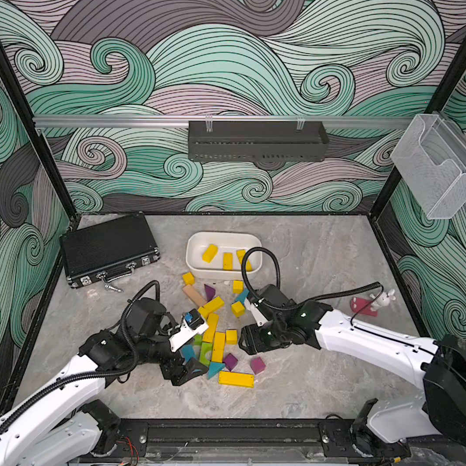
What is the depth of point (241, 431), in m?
0.770
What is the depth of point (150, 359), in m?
0.640
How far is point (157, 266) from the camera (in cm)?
108.6
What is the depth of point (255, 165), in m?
1.126
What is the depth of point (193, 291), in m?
1.008
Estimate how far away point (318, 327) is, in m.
0.572
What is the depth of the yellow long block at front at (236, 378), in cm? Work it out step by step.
Real span ≈ 9.5 cm
Edges: (218, 377), (254, 380)
Apparent span = √((254 - 218)² + (380 - 377)²) = 36 px
Focal length ≈ 320 px
Depth = focal length × real span / apparent span = 320 × 9.5 / 36 = 84.4 cm
